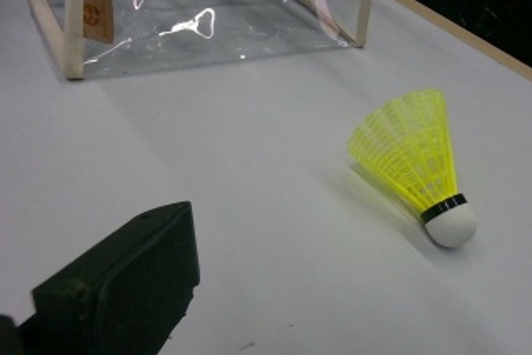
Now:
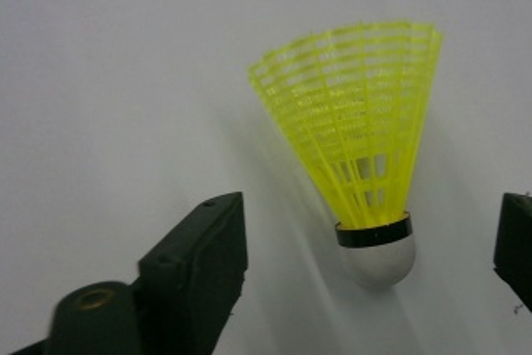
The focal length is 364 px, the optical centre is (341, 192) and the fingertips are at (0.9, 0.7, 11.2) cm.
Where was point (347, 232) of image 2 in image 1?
[428, 208]
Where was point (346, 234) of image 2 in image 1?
[427, 210]
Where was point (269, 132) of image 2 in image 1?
[354, 182]
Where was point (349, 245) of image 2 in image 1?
[429, 219]
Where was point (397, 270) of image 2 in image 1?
[466, 230]
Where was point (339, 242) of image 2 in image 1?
[421, 225]
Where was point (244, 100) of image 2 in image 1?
[335, 167]
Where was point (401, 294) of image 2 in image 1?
[470, 258]
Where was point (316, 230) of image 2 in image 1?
[403, 227]
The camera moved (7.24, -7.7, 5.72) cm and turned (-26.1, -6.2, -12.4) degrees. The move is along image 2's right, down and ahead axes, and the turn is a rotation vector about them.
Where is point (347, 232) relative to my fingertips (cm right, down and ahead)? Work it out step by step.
In image 1: (428, 208)
Lens distortion: small
Corrected for the turn = (428, 208) rotated by (26.1, 6.2, 12.4) degrees = (493, 58)
Shift in y = 58 - 232 = -174 px
Pixels from centre = 58 - 192 = -134 px
Depth = (focal length × move down - pixels from centre × move ahead) / shift = (364 × (-7.7) - (-134) × 5.72) / (-174) = (-2802.8 - (-766.48)) / (-174) = -2036.32 / (-174) = 11.7 cm
Right of the camera = (x - centre x) × depth / focal length = (347 - 341) × 11.7 / 364 = 0.2 cm
Down from the camera = (y - centre y) × depth / focal length = (232 - 192) × 11.7 / 364 = 1.3 cm
Offset = (right, down, depth) - fingertips = (0.2, 1.3, 11.7) - (0.9, 0.7, 11.2) = (-0.7, 0.6, 0.5) cm
Is that point where the fingertips would close? yes
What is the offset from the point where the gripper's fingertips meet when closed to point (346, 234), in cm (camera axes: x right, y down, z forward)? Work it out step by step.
In image 1: (427, 210)
Lens distortion: small
Corrected for the turn = (427, 210) rotated by (26.1, 6.2, 12.4) degrees = (491, 60)
Shift in y = 60 - 234 = -174 px
Pixels from centre = 60 - 192 = -132 px
Depth = (focal length × move down - pixels from centre × move ahead) / shift = (364 × (-7.7) - (-132) × 5.72) / (-174) = (-2802.8 - (-755.04)) / (-174) = -2047.76 / (-174) = 11.8 cm
Right of the camera = (x - centre x) × depth / focal length = (346 - 341) × 11.8 / 364 = 0.2 cm
Down from the camera = (y - centre y) × depth / focal length = (234 - 192) × 11.8 / 364 = 1.4 cm
Offset = (right, down, depth) - fingertips = (0.2, 1.4, 11.8) - (0.9, 0.7, 11.2) = (-0.7, 0.7, 0.6) cm
Is that point where the fingertips would close? yes
